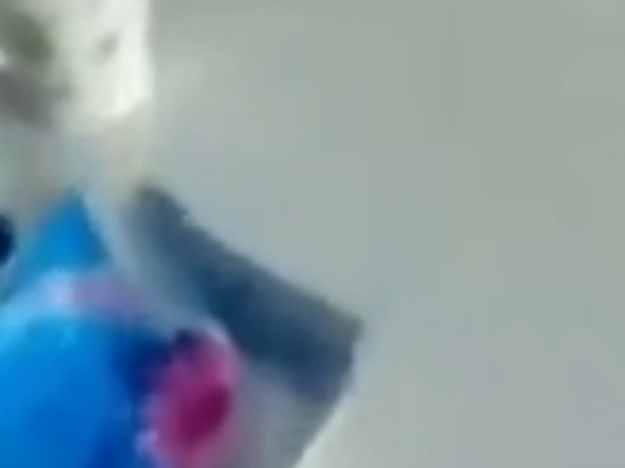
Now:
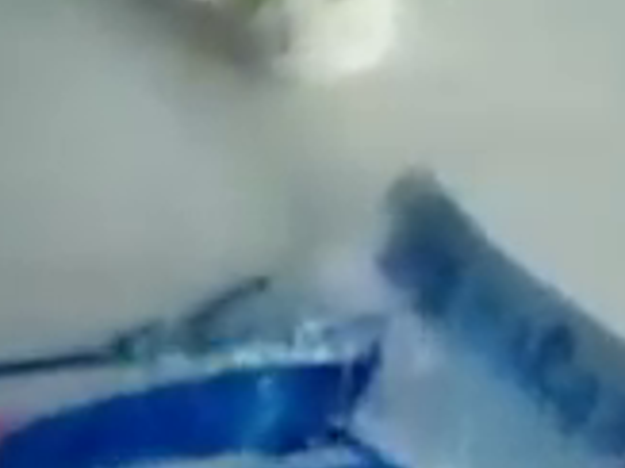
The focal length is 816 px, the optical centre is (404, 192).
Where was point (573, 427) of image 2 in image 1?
[263, 362]
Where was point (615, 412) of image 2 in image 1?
[291, 344]
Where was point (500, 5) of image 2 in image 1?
[236, 68]
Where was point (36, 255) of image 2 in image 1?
out of view
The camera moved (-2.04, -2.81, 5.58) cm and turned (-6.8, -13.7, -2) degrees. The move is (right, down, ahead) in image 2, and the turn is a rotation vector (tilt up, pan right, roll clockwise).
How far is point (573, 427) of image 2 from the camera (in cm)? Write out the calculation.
In image 1: (263, 362)
Lens distortion: too large to triangulate
Estimated depth: about 15.4 cm
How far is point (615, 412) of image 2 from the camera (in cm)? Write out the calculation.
In image 1: (291, 344)
Lens distortion: too large to triangulate
Estimated depth: about 14.7 cm
